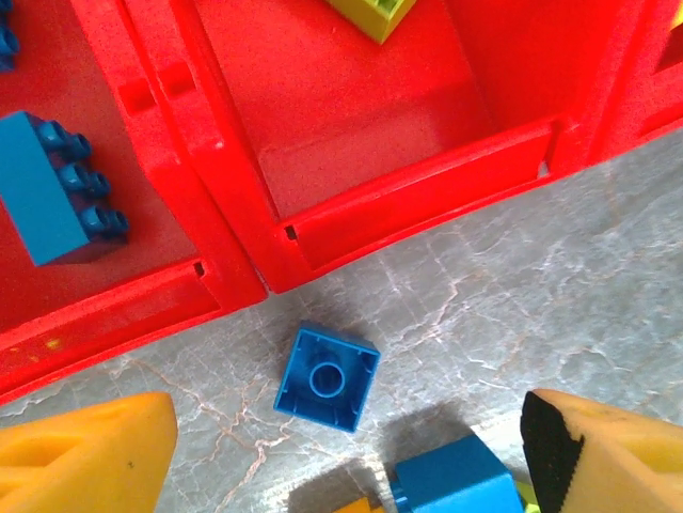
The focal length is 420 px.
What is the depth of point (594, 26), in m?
0.113
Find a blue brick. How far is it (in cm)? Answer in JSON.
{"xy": [461, 476], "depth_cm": 15.6}
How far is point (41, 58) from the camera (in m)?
0.165
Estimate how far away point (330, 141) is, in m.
0.172
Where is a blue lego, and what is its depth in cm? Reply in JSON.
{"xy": [333, 366], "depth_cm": 15.6}
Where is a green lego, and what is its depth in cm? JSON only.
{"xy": [376, 16], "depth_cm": 15.5}
